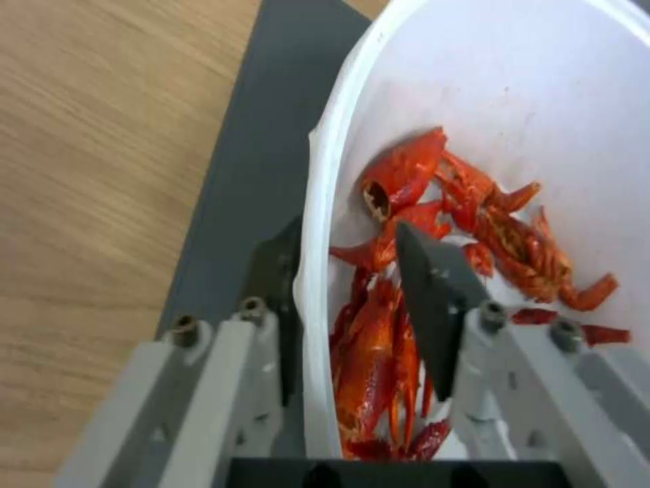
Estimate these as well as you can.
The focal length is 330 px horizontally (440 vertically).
**What depth would a depth sensor at the camera report for the red shells seen at [399, 338]?**
15.0 centimeters.

**depth check: the surface at [49, 310] vs the surface at [212, 141], which is farther**
The surface at [212, 141].

**Say the depth of the surface at [509, 144].**
18.6 centimeters.

**Not the pixel distance, the real one: how far is the surface at [298, 112] from the red shells seen at [399, 338]?**
12.1 centimeters.

